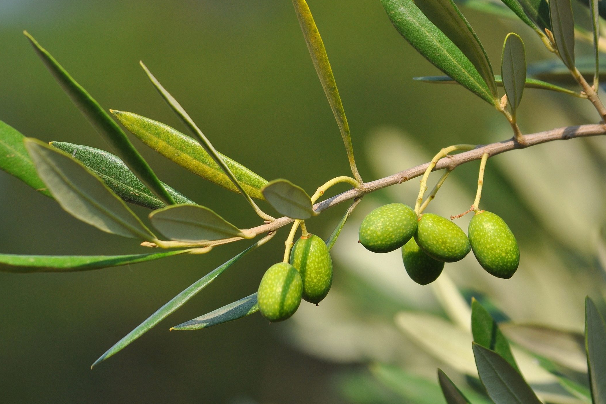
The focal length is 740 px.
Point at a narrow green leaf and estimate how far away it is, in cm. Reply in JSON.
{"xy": [102, 123], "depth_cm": 18.8}
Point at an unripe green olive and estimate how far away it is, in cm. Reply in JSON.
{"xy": [312, 266], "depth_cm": 21.2}
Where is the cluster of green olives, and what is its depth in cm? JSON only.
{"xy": [440, 241], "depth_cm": 21.1}
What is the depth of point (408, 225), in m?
0.215
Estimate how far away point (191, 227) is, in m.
0.199
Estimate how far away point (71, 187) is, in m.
0.185
